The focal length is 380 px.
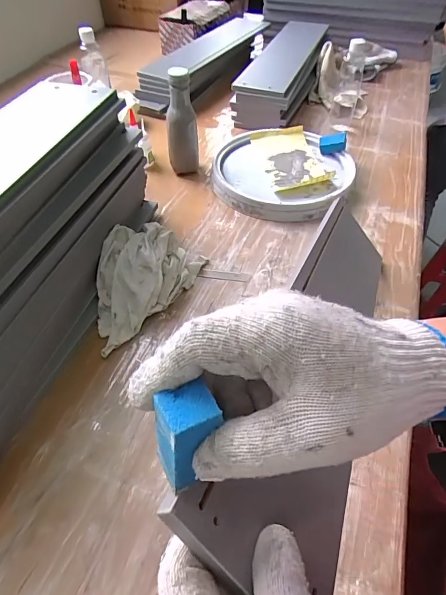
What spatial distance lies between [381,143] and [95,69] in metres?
0.745

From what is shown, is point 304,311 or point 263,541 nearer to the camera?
point 304,311

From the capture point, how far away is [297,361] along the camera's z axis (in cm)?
16.0

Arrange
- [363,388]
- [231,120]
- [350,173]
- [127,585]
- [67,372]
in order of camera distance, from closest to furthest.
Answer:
1. [363,388]
2. [127,585]
3. [67,372]
4. [350,173]
5. [231,120]

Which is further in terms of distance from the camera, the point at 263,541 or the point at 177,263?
the point at 177,263

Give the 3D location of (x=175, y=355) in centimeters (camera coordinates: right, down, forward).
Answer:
(-2.1, 2.6, 16.9)

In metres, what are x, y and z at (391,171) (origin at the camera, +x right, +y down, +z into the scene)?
(0.383, -0.287, 0.863)

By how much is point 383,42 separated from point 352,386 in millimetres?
1476

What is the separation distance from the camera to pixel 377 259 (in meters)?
0.650

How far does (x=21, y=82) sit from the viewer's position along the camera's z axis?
1460mm

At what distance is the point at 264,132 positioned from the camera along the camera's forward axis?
0.877 meters

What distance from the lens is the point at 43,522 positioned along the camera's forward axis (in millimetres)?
405

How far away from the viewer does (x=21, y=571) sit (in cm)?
37.7

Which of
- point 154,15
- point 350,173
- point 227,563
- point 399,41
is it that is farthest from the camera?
point 154,15

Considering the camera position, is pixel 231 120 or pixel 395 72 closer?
pixel 231 120

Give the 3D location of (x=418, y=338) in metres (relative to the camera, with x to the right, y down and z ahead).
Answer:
(0.096, 0.020, 0.187)

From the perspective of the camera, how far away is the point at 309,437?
0.157 m

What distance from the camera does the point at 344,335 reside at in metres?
0.167

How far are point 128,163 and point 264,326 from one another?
20.99 inches

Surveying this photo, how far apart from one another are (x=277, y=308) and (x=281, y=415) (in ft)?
0.151

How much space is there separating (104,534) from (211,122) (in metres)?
0.976

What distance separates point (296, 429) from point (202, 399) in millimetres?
43

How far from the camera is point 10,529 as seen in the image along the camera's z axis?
0.401 m
